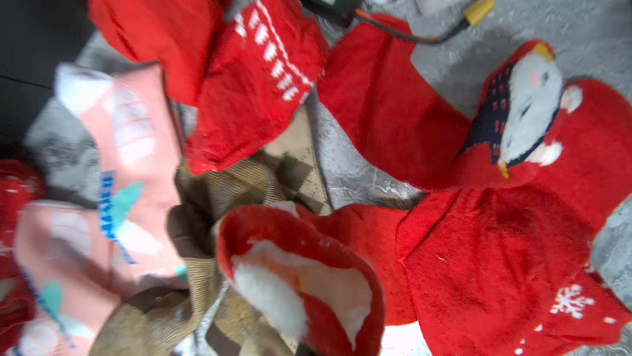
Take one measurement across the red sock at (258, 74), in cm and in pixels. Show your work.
Actual span: about 13.4 cm
Endpoints: (196, 173), (301, 6)
Span in the image = sqrt((301 - 196)^2 + (173 - 6)^2) = 197 px
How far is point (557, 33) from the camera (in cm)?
18.5
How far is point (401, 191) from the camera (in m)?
0.21
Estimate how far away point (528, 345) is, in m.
0.18
